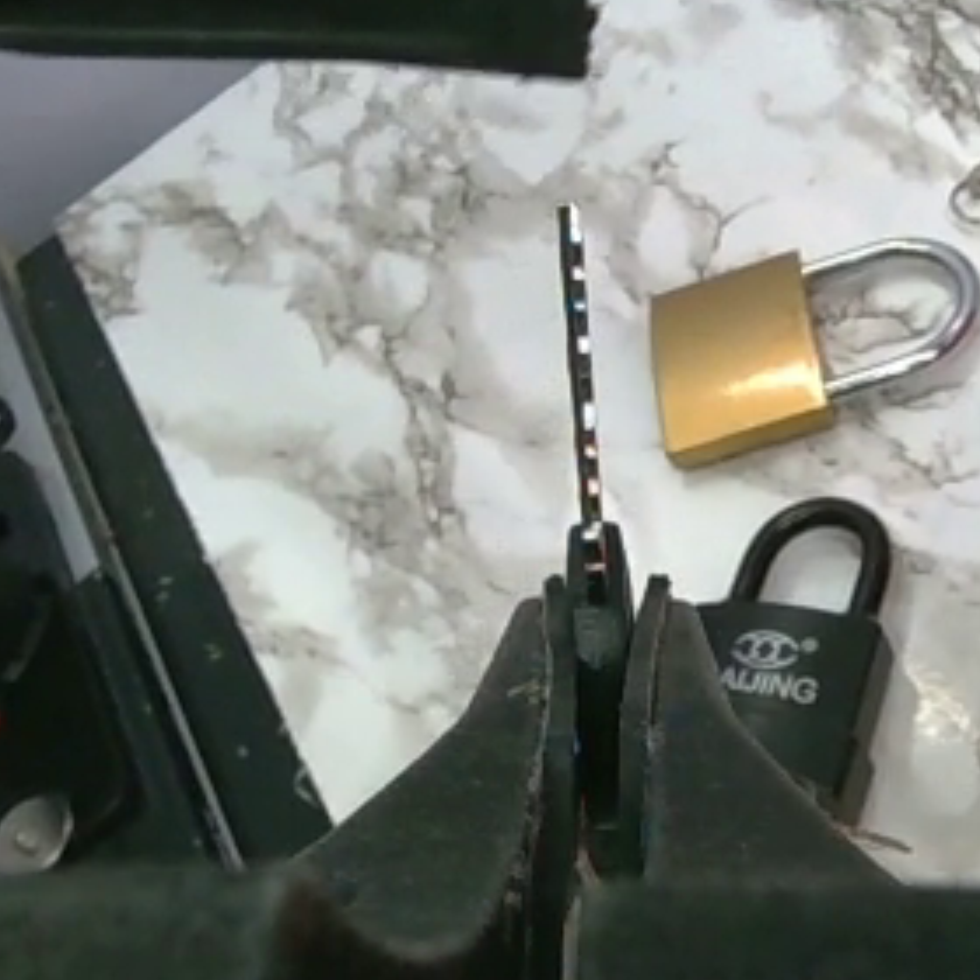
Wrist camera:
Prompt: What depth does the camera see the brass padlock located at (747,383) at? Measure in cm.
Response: about 40.4 cm

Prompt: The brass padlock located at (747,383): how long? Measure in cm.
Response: about 10.0 cm

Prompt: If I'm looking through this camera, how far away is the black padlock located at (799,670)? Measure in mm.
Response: about 331 mm

